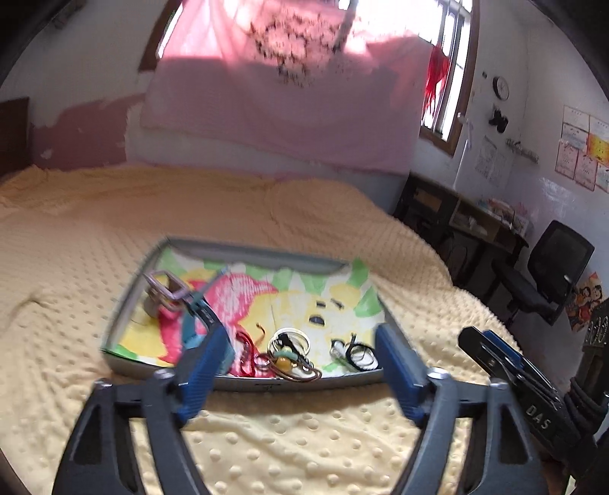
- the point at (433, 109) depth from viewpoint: 101.1 cm
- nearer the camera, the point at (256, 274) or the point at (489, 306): the point at (256, 274)
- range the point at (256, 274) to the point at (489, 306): 192.9 cm
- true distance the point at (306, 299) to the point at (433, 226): 87.0 cm
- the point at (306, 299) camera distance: 35.4 cm
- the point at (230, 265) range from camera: 37.6 cm
